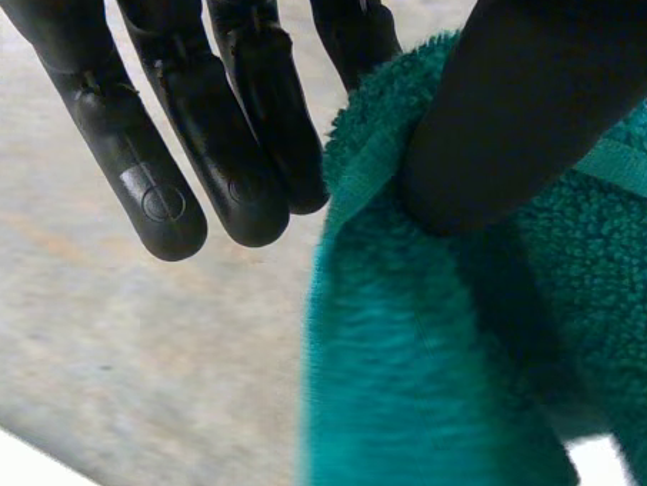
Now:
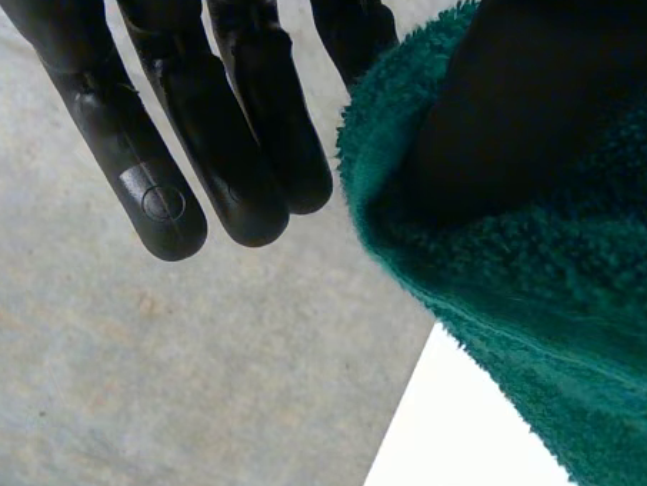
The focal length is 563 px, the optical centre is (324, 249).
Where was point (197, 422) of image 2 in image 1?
[282, 399]
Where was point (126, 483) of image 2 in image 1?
[195, 460]
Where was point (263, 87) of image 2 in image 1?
moved
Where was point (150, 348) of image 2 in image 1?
[231, 303]
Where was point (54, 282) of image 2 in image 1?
[125, 214]
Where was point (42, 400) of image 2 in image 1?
[106, 352]
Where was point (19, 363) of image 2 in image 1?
[83, 307]
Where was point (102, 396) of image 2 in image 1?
[172, 355]
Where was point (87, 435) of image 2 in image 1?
[154, 398]
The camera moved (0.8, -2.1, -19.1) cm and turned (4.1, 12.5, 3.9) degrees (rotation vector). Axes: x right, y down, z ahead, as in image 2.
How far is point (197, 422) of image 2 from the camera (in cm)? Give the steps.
In image 1: (282, 399)
Lens distortion: small
Corrected for the turn = (282, 399) rotated by (-4.1, -12.5, -3.9) degrees = (165, 457)
Disparity in y = 457 - 422 = 35 px
Pixels from centre = 457 - 249 = 208 px
Depth = (focal length × move down - pixels from centre × move ahead) / disparity = (563 × (-2.1) - 208 × (-19.1)) / 35 = (-1182.3 - (-3972.8)) / 35 = 2790.5 / 35 = 79.7 cm
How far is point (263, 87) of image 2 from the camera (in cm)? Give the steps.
In image 1: it moved, so can't triangulate
Depth by eye ≈ 14.4 cm
